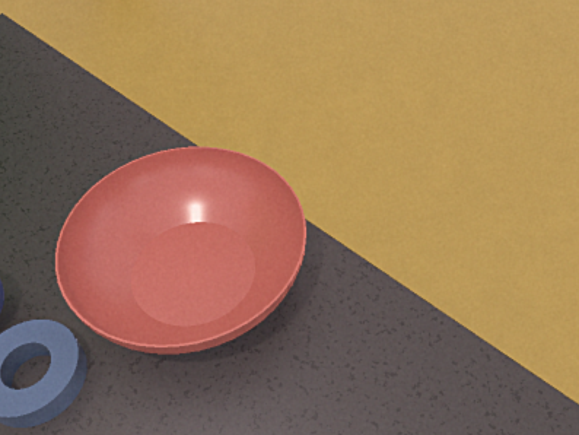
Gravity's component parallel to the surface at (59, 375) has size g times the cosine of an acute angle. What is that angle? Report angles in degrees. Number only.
90
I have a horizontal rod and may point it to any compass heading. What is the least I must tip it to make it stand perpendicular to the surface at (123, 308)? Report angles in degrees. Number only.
56
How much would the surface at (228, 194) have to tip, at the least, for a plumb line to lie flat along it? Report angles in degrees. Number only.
49
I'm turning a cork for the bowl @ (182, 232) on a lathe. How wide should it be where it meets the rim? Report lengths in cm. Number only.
17
